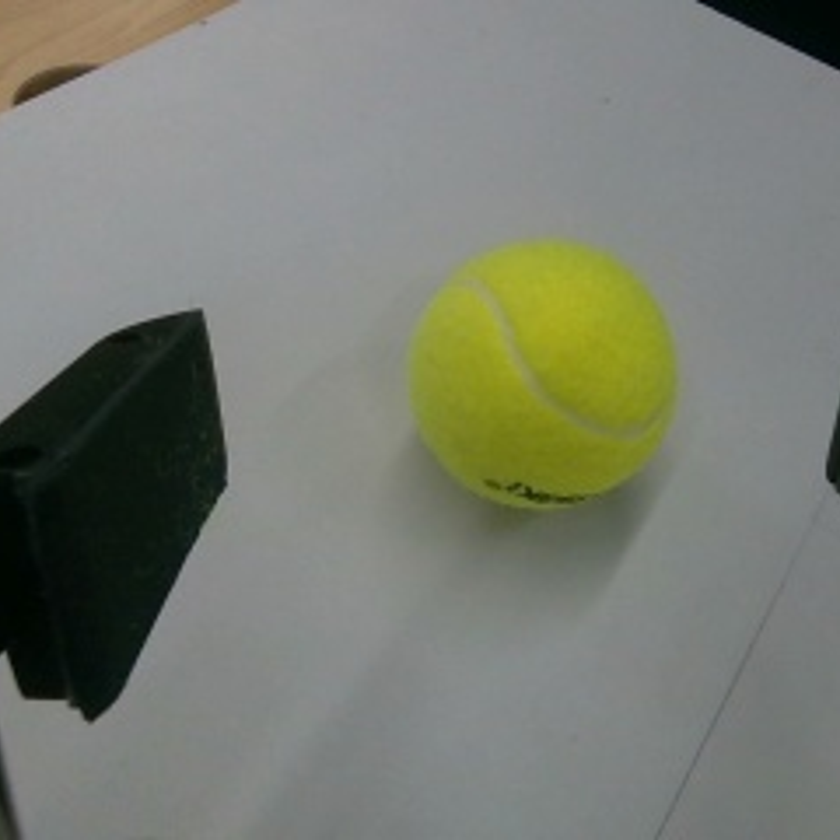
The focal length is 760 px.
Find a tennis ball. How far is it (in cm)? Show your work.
Position in the image: (544, 348)
Edge pixels: (542, 239), (542, 509)
Size in the image = 509 - 239 = 270 px
Actual size ≈ 6.2 cm
Depth = focal length * actual size / size in the image = 760 * 6.2 / 270 = 17.5 cm
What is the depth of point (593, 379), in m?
0.160
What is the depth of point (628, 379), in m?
0.163
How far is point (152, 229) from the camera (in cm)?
24.5
